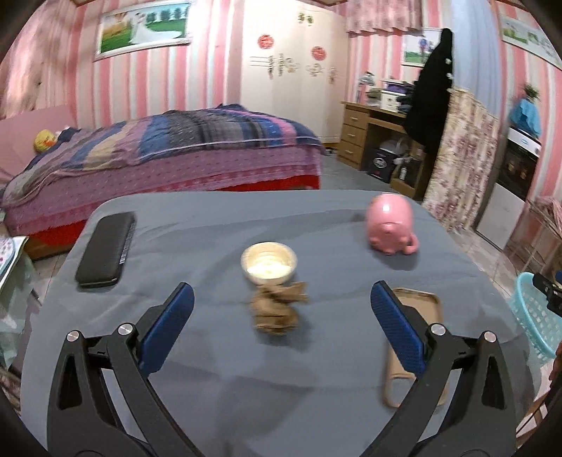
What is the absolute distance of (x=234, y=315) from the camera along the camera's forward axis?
8.09 inches

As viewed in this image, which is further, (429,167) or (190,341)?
(429,167)

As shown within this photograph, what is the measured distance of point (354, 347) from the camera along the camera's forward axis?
17.9cm

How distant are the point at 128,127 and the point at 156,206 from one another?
1.600 meters

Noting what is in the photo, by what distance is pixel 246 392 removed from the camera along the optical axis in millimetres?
139

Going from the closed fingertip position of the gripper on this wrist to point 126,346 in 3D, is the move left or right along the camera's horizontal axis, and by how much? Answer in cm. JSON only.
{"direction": "left", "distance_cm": 5.4}

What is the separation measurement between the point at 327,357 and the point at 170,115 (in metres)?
2.288

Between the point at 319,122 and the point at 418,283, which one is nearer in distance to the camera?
the point at 418,283

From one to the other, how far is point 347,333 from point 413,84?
2.410 meters

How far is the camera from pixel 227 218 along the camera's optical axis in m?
0.337

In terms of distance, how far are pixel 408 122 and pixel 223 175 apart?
154.9 centimetres

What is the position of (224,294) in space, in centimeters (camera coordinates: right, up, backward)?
(-6.2, -7.8, -22.6)

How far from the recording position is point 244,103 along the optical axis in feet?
7.170

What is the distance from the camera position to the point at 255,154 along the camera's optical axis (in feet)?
3.593

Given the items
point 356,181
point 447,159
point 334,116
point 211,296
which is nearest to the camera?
point 211,296

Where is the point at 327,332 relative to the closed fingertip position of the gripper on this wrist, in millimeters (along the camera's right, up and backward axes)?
(46, -74, -64)

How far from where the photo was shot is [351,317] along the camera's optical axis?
0.689 feet

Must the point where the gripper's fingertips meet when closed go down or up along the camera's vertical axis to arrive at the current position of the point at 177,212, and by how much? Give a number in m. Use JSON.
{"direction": "up", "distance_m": 0.054}

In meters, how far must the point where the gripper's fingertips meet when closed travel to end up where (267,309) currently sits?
0.077

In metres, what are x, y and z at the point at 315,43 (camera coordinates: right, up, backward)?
(0.444, 2.346, -2.075)

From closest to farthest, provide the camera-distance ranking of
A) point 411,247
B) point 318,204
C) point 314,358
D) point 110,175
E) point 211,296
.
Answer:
point 314,358
point 211,296
point 411,247
point 318,204
point 110,175

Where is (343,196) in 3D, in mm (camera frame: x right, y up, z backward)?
(127, 55, -429)

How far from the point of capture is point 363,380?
0.148 m

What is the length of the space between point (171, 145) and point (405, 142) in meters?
2.037

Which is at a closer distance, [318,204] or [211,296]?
[211,296]

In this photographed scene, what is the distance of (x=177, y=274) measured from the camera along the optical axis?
0.239 meters

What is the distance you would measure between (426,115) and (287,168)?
47.15 inches
